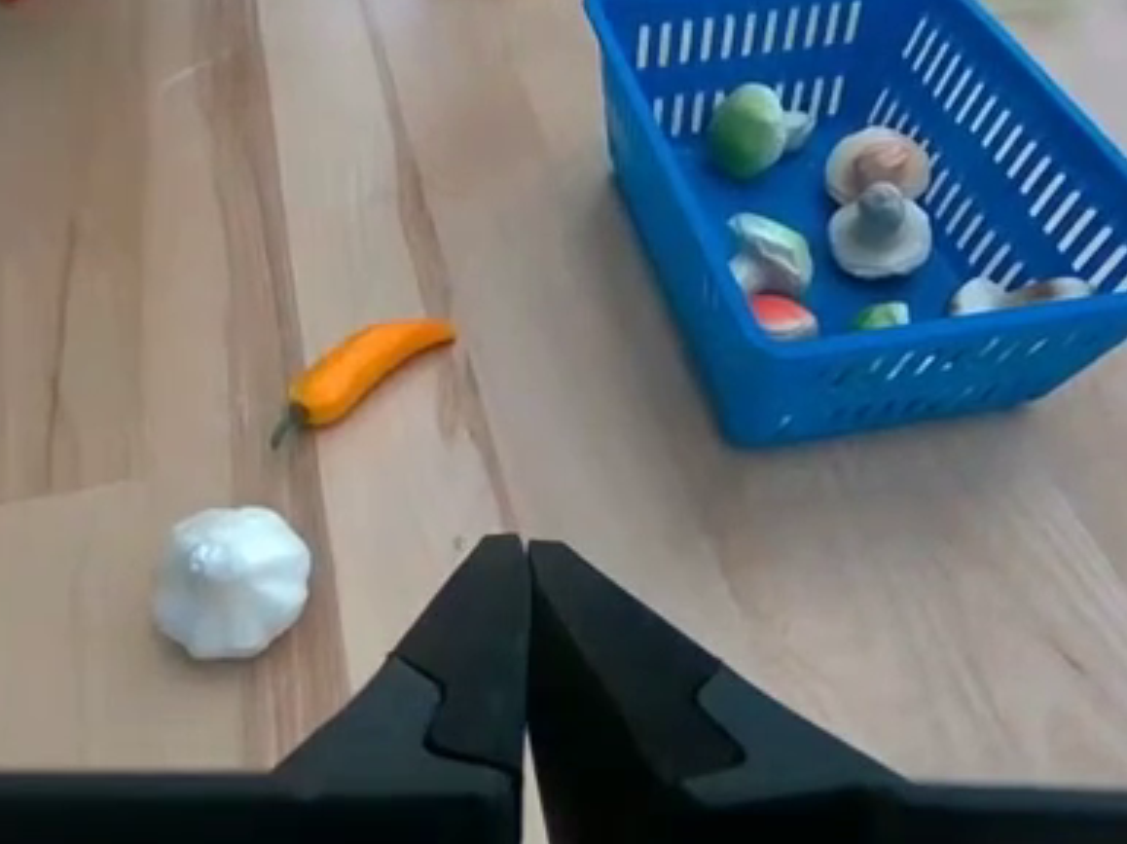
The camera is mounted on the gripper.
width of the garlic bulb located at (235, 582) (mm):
32
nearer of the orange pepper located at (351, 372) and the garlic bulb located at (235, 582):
garlic bulb
